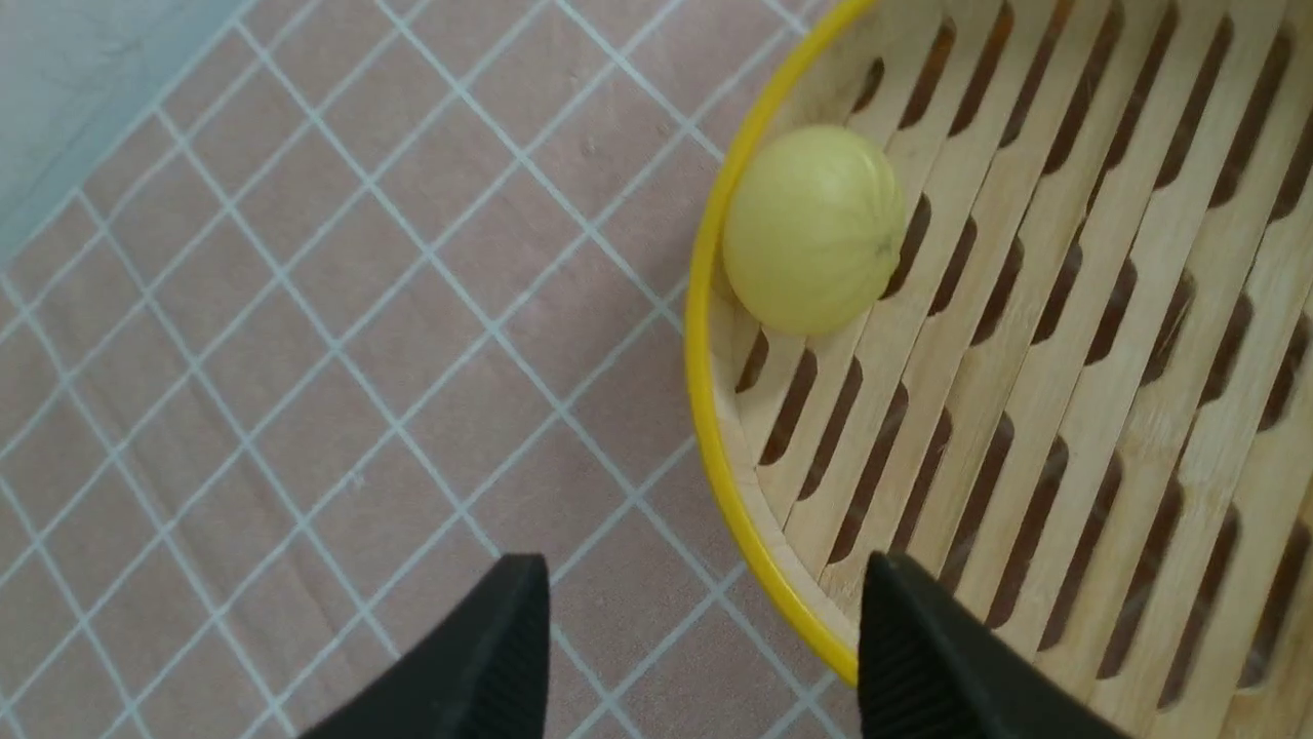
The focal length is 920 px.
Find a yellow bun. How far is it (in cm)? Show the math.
Position in the image: (812, 228)
Edges: (789, 335), (838, 125)
Size in the image = √((838 − 789)² + (335 − 125)²) = 216 px
Physical size ≈ 5.8 cm
Distance from the camera = focal length × physical size ÷ size in the image = 920 × 5.8 ÷ 216 = 24.7 cm
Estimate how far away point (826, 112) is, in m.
0.267
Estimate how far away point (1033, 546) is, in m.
0.245
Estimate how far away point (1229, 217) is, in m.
0.241
